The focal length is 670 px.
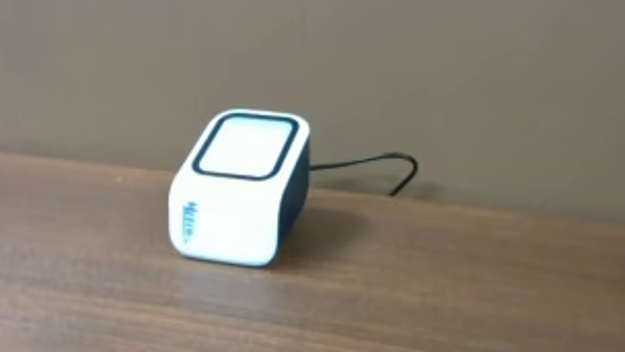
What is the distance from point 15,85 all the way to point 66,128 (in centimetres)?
7.0

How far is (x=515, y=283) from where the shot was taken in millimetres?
493

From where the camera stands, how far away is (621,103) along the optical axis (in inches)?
22.31

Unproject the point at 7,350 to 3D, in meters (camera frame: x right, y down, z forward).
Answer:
(-0.189, 0.109, 0.426)

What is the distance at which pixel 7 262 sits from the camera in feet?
1.756

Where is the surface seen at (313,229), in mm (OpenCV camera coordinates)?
(2, 47, 584)

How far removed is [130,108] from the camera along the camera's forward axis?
0.720 meters

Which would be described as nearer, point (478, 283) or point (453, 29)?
point (478, 283)

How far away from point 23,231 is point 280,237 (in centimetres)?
22.9

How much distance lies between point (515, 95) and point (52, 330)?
0.419 m

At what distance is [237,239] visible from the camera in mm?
515

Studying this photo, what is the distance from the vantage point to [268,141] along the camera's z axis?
555 millimetres

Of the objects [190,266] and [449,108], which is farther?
[449,108]

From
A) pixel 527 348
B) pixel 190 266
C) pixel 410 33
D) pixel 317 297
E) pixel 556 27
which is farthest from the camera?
pixel 410 33

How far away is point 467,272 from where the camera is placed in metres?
0.511

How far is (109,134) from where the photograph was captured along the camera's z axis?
73.9 cm

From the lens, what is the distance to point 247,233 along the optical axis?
51.1 centimetres

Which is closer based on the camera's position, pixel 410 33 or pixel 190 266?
pixel 190 266

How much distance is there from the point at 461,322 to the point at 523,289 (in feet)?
0.230

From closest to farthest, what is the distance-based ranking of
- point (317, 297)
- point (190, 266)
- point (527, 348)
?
point (527, 348) < point (317, 297) < point (190, 266)

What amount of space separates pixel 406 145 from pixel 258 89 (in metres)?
0.155

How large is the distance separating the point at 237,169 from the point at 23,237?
195 mm

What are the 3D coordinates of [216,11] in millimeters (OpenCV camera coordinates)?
(-88, -155, 653)
